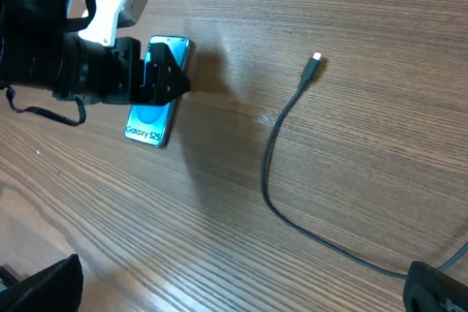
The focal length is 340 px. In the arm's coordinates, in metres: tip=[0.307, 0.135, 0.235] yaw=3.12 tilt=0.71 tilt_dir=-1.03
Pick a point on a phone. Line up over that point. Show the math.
Phone: at (149, 119)
Spot straight below the gripper: (352, 229)
Error right in the image ~ -0.247 m
Error up in the image ~ 0.131 m
Image right, in the arm's axes = (cos(yaw), sin(yaw)) = (cos(3.12), sin(3.12)) = (-1.000, 0.022)
Image up, in the arm's axes = (-sin(yaw), cos(yaw)) = (-0.022, -1.000)
Move = error right * image right + error up * image up = -0.247 * (-1.000, 0.022) + 0.131 * (-0.022, -1.000) = (0.244, -0.136) m
Target = tip + move = (0.307, 0.135) + (0.244, -0.136) = (0.551, -0.001) m
Length of the move = sqrt(0.244**2 + (-0.136)**2) = 0.279 m
Lined up before the move (within 0.02 m)? 0.279 >= 0.02, so no
